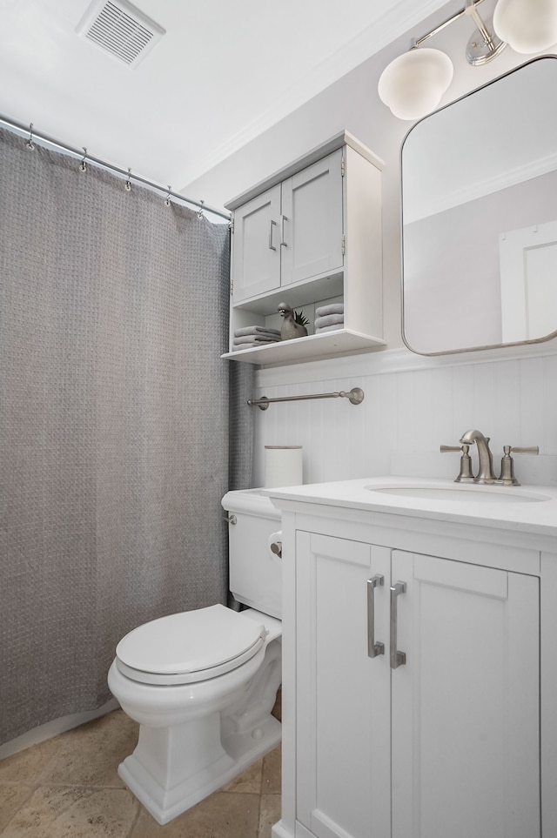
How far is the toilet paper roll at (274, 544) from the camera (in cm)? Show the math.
Edge pixels: (279, 530), (279, 559)
Real size ≈ 8.3 cm
Apparent size = 559 - 530 = 29 px
Focal length ≈ 450 px
Distance from the camera = focal length * real size / apparent size = 450 * 8.3 / 29 = 128.8 cm
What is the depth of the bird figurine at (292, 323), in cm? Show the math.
Edge pixels: (284, 302), (284, 341)
Real size ≈ 14.8 cm
Apparent size = 341 - 302 = 39 px
Distance from the camera = focal length * real size / apparent size = 450 * 14.8 / 39 = 170.8 cm
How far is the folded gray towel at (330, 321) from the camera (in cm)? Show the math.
Edge pixels: (314, 323), (343, 319)
Real size ≈ 9.9 cm
Apparent size = sqrt((343 - 314)^2 + (323 - 319)^2) = 29 px
Distance from the camera = focal length * real size / apparent size = 450 * 9.9 / 29 = 153.6 cm
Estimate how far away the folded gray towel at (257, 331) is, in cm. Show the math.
Edge pixels: (234, 331), (280, 333)
Real size ≈ 18.8 cm
Apparent size = sqrt((280 - 234)^2 + (333 - 331)^2) = 46 px
Distance from the camera = focal length * real size / apparent size = 450 * 18.8 / 46 = 183.9 cm
